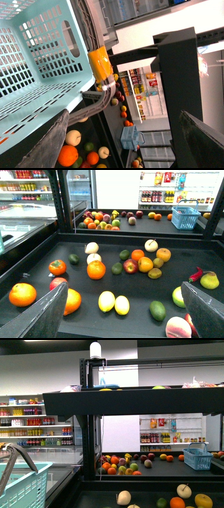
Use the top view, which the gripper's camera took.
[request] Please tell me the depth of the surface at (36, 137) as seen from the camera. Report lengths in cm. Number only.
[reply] 7
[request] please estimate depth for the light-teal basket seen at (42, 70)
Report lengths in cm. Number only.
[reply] 45
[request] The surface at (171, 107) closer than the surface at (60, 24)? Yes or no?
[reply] No.
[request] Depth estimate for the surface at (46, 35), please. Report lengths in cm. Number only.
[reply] 40
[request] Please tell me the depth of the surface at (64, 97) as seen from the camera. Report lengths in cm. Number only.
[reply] 31
